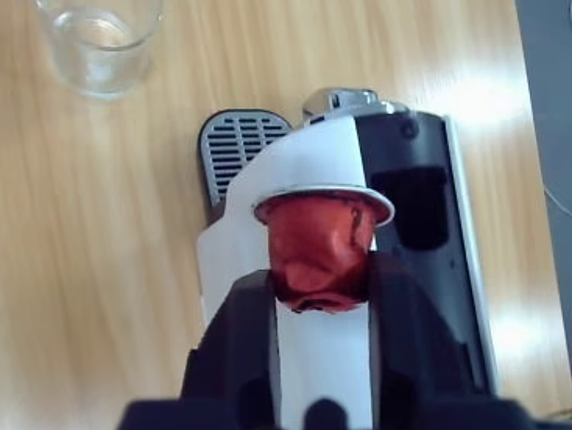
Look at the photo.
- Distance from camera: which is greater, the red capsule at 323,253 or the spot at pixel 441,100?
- The spot at pixel 441,100
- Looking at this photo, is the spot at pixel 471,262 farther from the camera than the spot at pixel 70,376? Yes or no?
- No
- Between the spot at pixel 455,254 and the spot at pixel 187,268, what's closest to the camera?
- The spot at pixel 455,254
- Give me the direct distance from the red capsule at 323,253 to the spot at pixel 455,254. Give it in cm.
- 11.1 cm
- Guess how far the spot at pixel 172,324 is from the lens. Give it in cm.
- 35.8 cm
